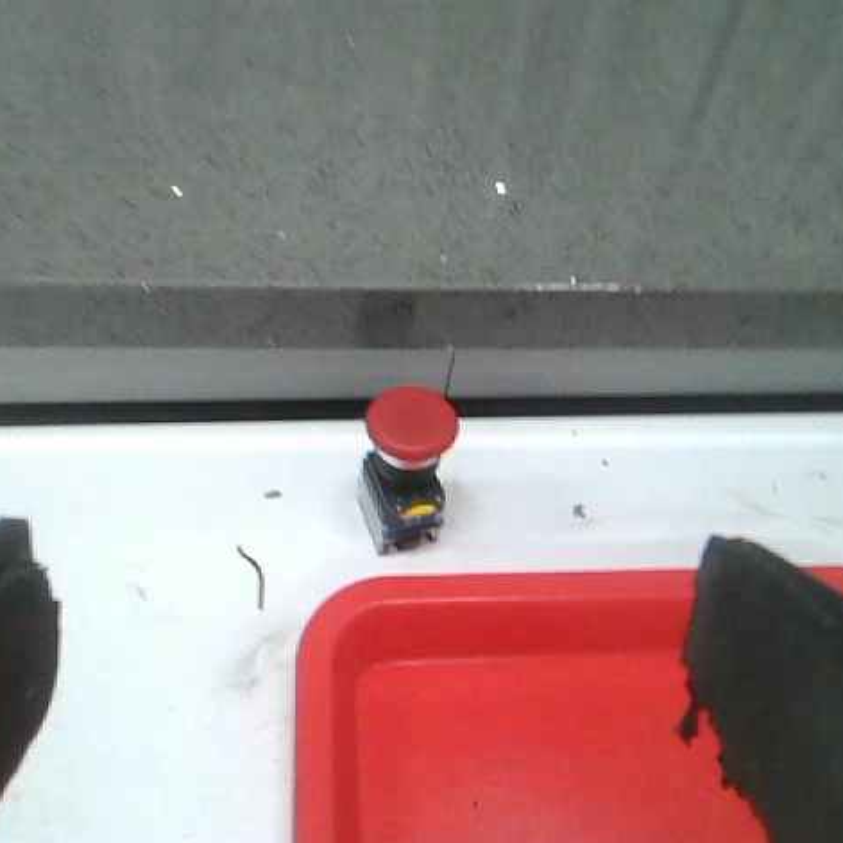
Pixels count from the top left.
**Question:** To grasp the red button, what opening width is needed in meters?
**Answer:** 0.036 metres

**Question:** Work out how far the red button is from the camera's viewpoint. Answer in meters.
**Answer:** 0.357 metres

